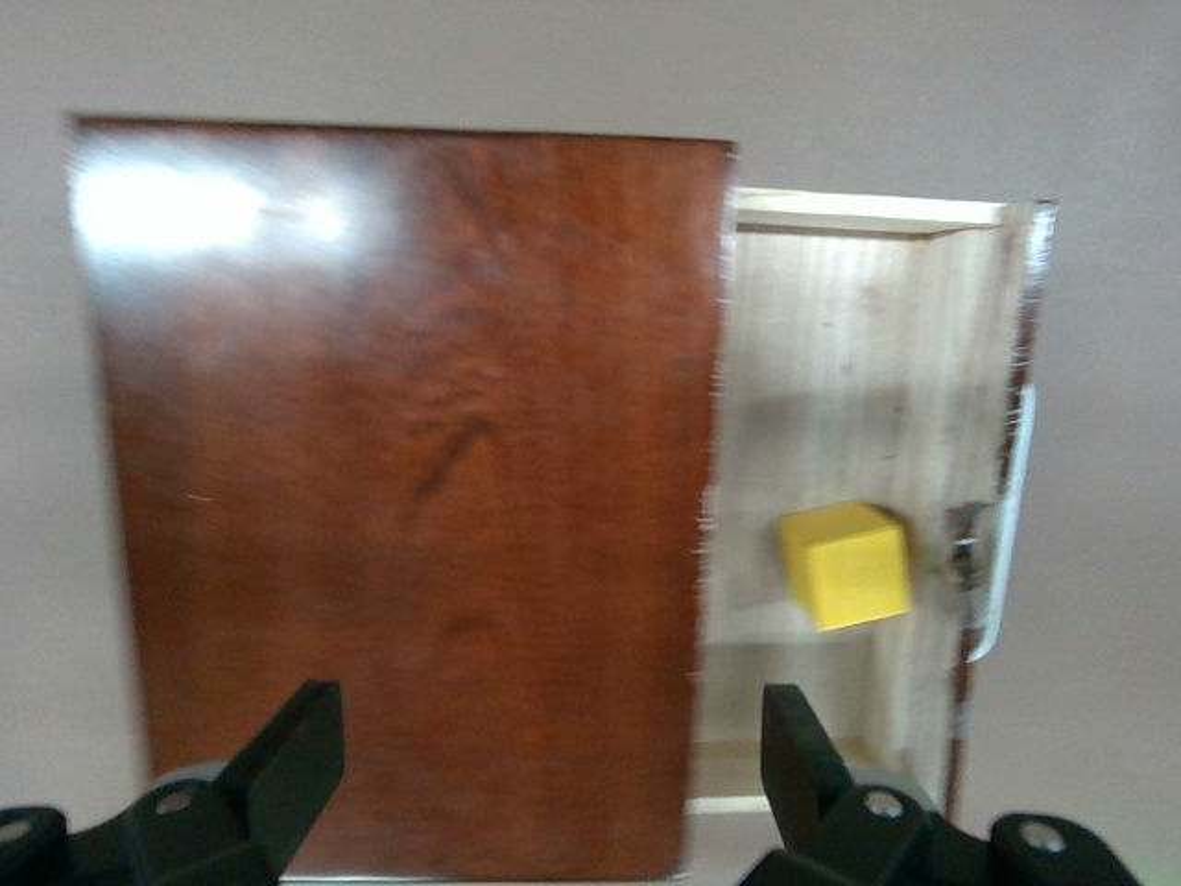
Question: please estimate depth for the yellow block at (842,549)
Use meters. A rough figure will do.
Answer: Roughly 0.37 meters

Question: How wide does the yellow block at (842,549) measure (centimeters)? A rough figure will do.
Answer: Roughly 6 centimeters

